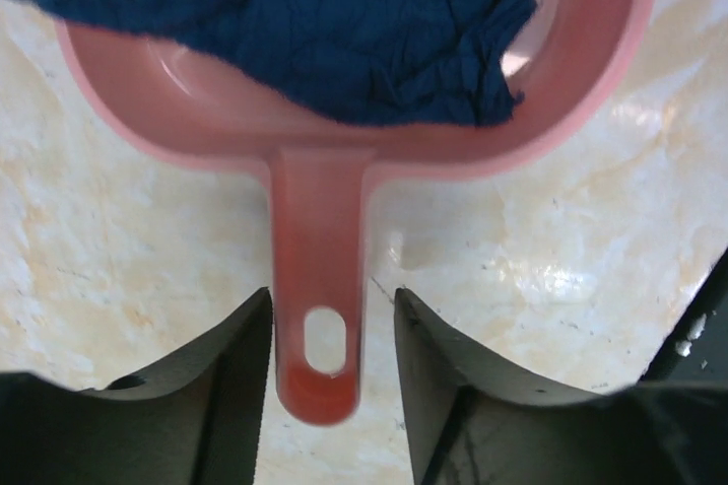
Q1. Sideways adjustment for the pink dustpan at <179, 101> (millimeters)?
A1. left by 48 mm

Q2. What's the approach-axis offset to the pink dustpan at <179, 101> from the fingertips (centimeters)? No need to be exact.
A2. 4 cm

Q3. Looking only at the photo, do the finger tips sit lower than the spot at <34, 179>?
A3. yes

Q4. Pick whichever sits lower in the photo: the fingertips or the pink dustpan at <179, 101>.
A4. the fingertips

